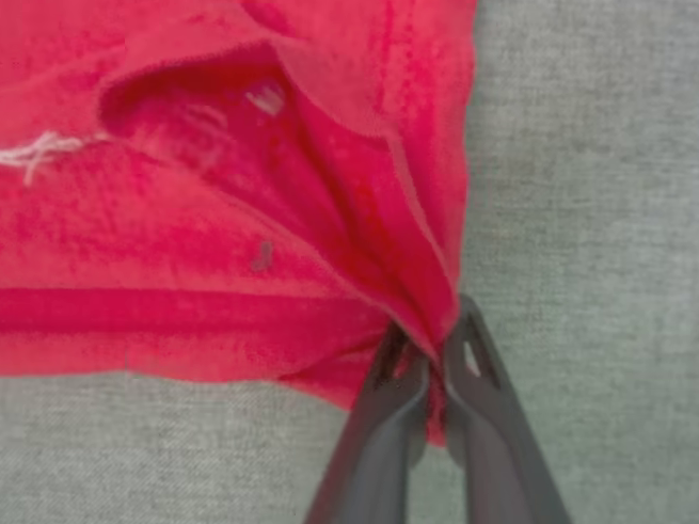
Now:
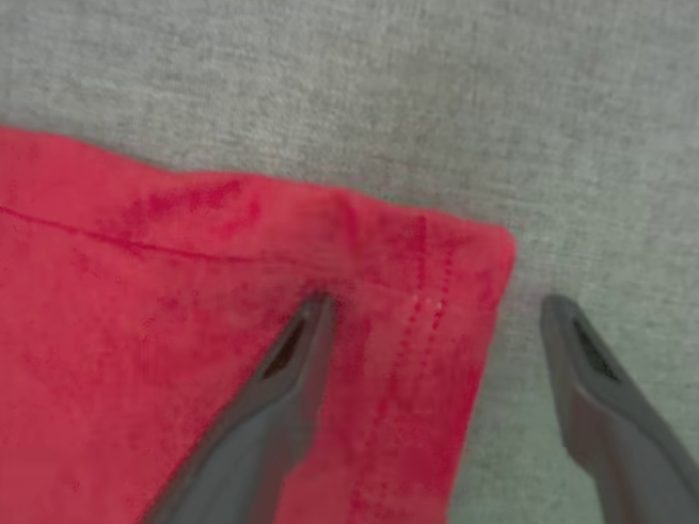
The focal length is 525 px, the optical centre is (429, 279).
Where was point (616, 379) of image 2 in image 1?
on the gripper
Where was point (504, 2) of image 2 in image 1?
out of view
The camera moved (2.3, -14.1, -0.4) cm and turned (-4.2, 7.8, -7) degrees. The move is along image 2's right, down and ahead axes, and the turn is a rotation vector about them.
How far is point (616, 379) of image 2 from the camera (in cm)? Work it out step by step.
Match in image 1: it moves with the camera, so can't triangulate
Depth ≈ 8.4 cm
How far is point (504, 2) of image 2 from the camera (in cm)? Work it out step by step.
Match in image 1: out of view, so can't triangulate
Depth ≈ 10.0 cm
